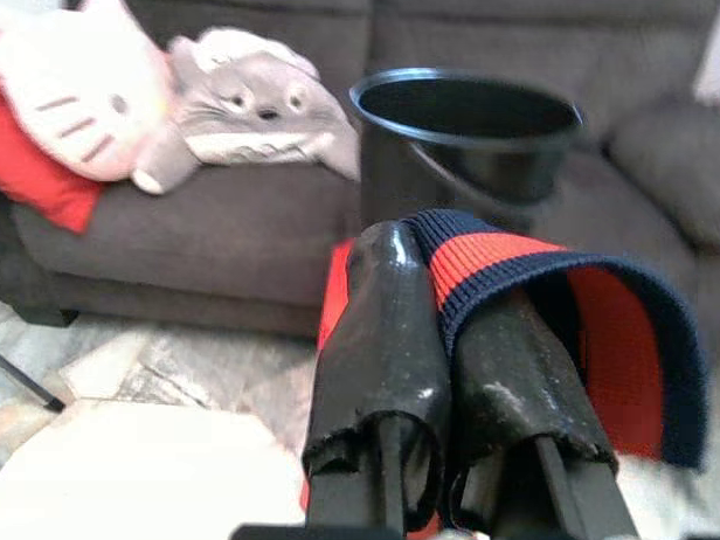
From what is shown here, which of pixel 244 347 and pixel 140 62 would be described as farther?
pixel 244 347

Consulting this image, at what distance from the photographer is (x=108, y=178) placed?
3.086ft

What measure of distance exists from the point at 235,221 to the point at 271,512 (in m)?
0.568

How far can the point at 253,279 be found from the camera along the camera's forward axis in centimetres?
100.2

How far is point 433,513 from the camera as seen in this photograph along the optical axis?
0.070m

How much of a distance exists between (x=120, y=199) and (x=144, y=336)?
0.429 meters

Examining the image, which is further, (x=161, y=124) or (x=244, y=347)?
(x=244, y=347)

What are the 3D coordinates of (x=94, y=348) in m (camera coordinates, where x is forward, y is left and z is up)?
(1.206, 0.676, -0.201)

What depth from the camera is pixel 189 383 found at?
1.129 metres

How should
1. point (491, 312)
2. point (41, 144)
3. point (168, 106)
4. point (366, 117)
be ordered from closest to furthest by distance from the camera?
point (491, 312), point (366, 117), point (41, 144), point (168, 106)

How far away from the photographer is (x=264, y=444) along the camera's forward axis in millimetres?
1010

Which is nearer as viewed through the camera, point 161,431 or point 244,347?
point 161,431

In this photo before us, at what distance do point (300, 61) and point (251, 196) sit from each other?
32.6 cm

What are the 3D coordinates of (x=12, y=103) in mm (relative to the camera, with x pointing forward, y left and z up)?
(844, 618, 296)

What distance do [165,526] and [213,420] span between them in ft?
0.757

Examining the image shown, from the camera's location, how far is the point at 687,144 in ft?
3.360

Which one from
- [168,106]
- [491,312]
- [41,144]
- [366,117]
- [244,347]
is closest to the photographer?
[491,312]

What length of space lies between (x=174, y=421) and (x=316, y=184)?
0.608m

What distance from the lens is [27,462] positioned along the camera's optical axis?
0.958 meters

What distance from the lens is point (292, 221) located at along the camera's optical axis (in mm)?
960

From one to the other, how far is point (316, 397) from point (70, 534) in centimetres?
104.4

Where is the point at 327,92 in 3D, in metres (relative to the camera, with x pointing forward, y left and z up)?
(1.061, 0.071, 0.397)

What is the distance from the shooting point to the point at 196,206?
0.971m
